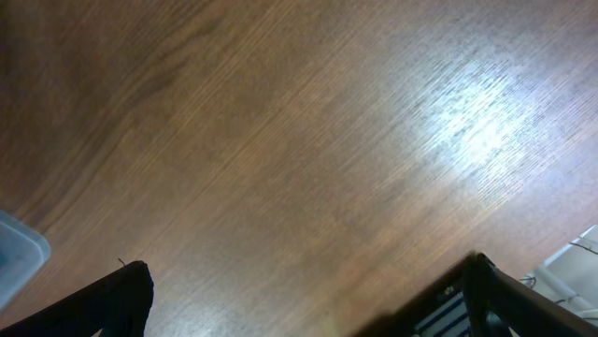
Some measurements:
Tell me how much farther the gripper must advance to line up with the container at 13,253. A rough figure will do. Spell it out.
Fourteen centimetres.
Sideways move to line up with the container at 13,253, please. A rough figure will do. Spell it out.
Twenty-five centimetres to the left.
